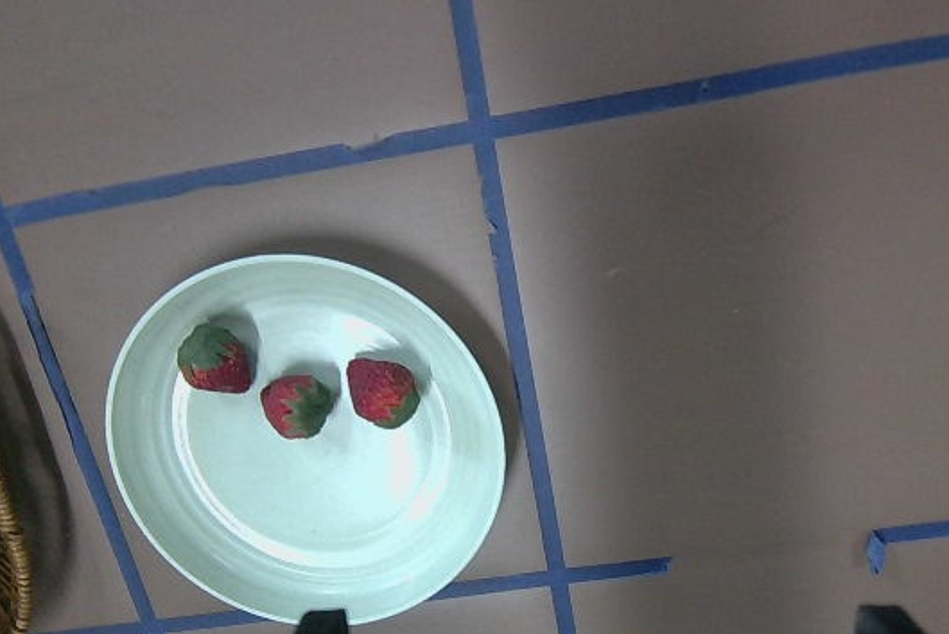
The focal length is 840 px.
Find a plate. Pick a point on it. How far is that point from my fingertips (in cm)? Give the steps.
Where the fingertips would meet: at (600, 629), depth ~ 15.9 cm
Plate: at (356, 518), depth ~ 44.2 cm
Ahead = object depth - fingertip depth = 44.2 - 15.9 = 28.3 cm
Right of the fingertips ~ -10.8 cm
Down from the fingertips ~ 1.0 cm
Distance = sqrt(ahead**2 + right**2 + down**2) = sqrt(28.3**2 + (-10.8)**2 + 1.0**2) = 30.3 cm
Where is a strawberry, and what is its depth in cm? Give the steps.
Pixel: (384, 396)
Opposite edges: (350, 393), (417, 393)
Size in pixels = 417 - 350 = 67 px
Actual size ~ 3.1 cm
Depth = focal length * actual size / size in pixels = 840 * 3.1 / 67 = 38.9 cm
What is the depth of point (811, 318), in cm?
40.1
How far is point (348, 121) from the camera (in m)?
0.38
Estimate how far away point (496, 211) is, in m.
0.39
